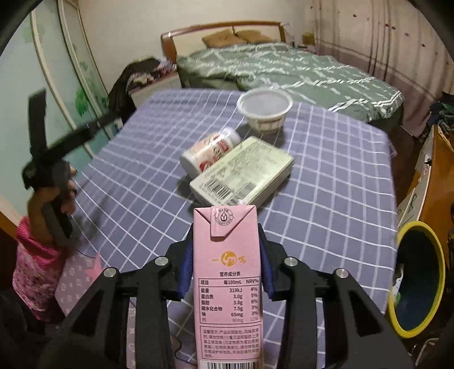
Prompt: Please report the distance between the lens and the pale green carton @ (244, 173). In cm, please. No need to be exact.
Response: 21 cm

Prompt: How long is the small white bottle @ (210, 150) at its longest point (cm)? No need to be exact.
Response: 9 cm

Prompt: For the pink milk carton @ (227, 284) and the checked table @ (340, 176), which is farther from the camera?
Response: The checked table

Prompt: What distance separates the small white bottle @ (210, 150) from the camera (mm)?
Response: 222 mm

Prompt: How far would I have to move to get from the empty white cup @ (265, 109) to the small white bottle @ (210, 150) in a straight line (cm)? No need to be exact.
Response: 16 cm

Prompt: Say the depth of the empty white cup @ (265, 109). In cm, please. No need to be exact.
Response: 31 cm

